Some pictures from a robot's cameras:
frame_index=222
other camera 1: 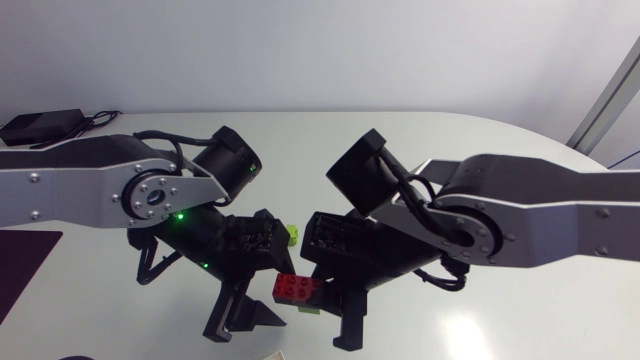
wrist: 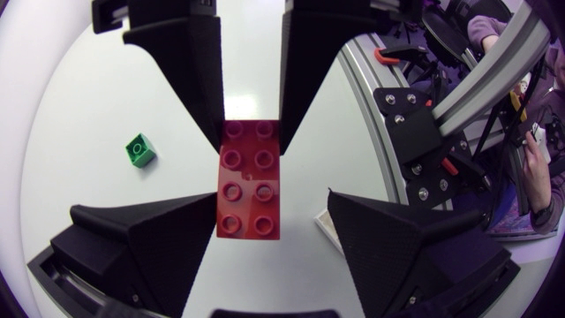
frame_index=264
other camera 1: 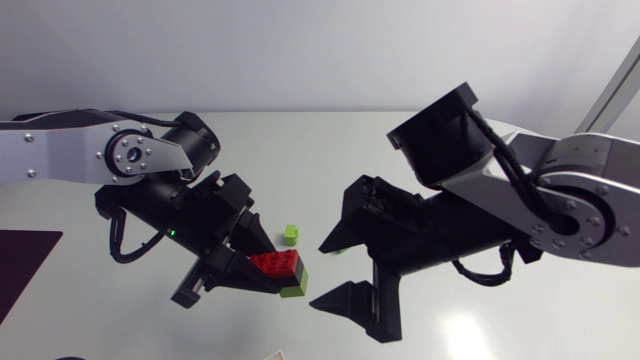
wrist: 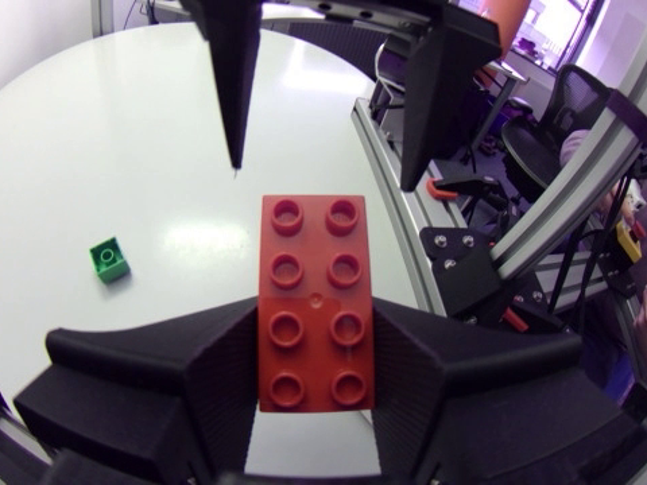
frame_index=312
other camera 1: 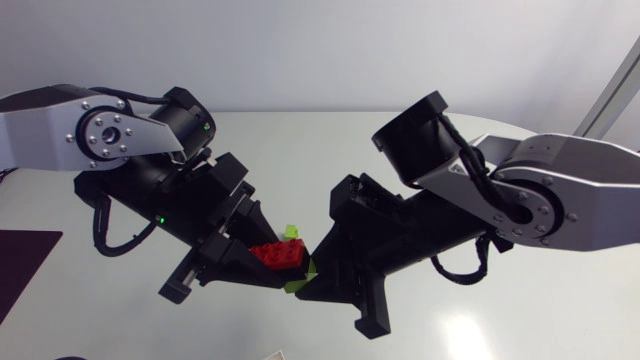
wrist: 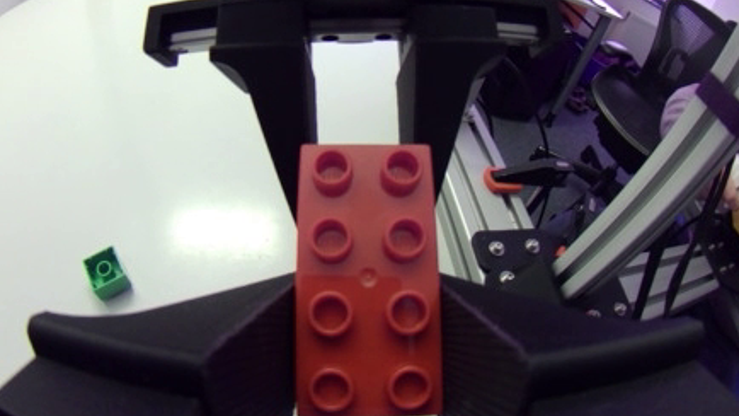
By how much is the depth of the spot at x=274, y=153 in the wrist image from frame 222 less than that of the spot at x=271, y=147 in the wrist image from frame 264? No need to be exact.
293 mm
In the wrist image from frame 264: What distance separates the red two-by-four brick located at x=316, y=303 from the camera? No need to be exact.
about 84 mm
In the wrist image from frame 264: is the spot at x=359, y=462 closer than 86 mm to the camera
no
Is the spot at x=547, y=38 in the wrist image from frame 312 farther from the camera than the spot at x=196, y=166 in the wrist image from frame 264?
no
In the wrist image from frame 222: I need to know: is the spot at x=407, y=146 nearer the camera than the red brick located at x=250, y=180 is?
no
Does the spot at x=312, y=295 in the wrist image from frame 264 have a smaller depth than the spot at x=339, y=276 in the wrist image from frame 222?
yes
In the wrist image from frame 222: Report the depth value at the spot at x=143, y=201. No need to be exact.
about 207 mm
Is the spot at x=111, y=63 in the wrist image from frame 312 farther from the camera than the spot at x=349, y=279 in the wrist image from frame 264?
yes
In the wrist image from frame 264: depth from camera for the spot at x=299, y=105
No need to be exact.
about 477 mm
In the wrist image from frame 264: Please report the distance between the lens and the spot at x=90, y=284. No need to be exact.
about 225 mm
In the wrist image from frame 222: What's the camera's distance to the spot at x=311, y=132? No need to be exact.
about 246 mm
